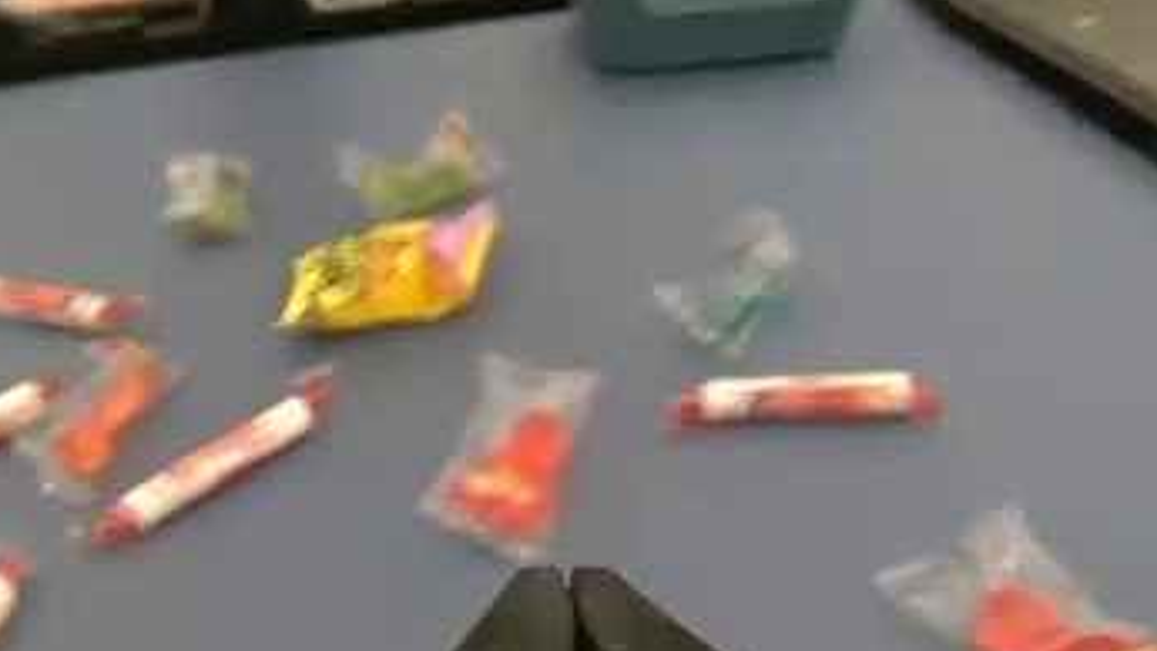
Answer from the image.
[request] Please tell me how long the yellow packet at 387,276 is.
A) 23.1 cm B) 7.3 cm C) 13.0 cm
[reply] B)
